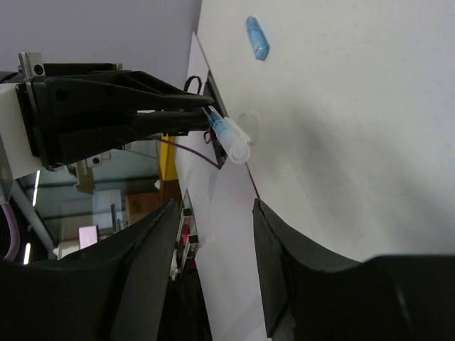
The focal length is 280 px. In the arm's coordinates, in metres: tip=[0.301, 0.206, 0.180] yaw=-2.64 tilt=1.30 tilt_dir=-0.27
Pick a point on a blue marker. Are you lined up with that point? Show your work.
Blue marker: at (258, 40)
Where the gripper would land if lowered vertically: (426, 185)
Offset right in the image ≈ -0.261 m
Offset up in the image ≈ 0.175 m
Image right, in the arm's axes = (cos(yaw), sin(yaw)) = (cos(-2.64), sin(-2.64)) = (-0.877, -0.481)
Image up, in the arm's axes = (-sin(yaw), cos(yaw)) = (0.481, -0.877)
Move = offset right × image right + offset up × image up = -0.261 × (-0.877, -0.481) + 0.175 × (0.481, -0.877) = (0.313, -0.028) m
Target = tip + move = (0.301, 0.206) + (0.313, -0.028) = (0.614, 0.178) m
Length of the move = √(0.313² + (-0.028)²) = 0.314 m
Lined up (within 0.02 m)? 0.314 ≥ 0.02, so no
